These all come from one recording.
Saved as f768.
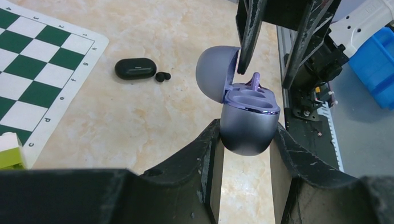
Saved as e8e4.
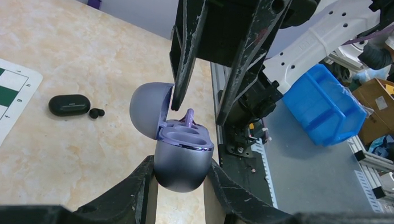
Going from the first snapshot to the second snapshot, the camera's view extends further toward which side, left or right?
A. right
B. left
A
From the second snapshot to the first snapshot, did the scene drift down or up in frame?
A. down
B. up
B
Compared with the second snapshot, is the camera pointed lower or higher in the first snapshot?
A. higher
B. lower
B
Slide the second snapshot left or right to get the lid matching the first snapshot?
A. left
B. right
B
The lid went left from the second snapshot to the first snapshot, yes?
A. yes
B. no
B
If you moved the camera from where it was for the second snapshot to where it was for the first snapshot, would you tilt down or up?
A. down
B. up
A
